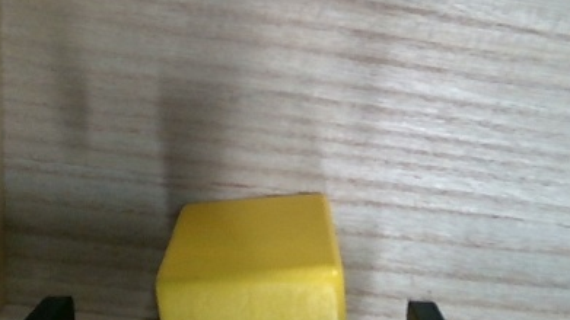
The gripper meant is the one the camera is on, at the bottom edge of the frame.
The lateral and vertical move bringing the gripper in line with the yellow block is 0.3cm right and 1.9cm up.
